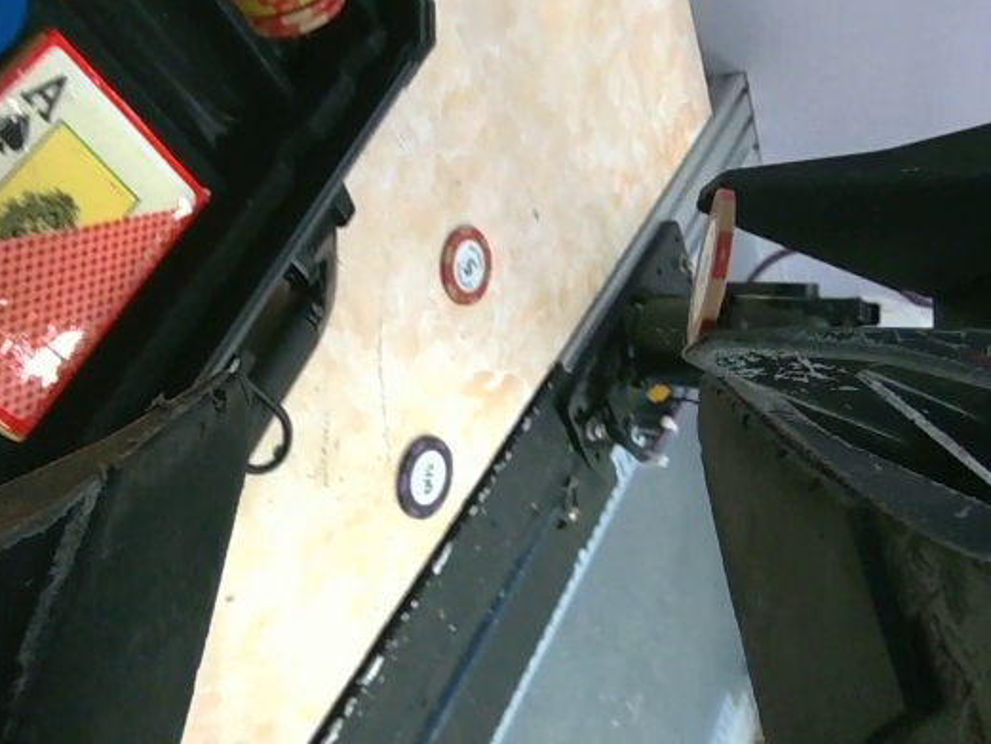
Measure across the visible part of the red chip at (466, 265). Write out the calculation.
Real span ≈ 4.0 cm
Edge pixels: (466, 225), (466, 303)
Apparent span = 303 − 225 = 78 px
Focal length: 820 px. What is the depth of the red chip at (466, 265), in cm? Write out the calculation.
Depth = focal length × real span ÷ apparent span = 820 × 4.0 ÷ 78 = 42.1 cm
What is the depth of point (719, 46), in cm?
74.3
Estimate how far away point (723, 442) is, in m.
0.132
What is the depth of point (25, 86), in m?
0.213
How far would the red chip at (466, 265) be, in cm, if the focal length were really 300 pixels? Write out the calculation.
Depth = focal length × real span ÷ apparent span = 300 × 4.0 ÷ 78 = 15.4 cm
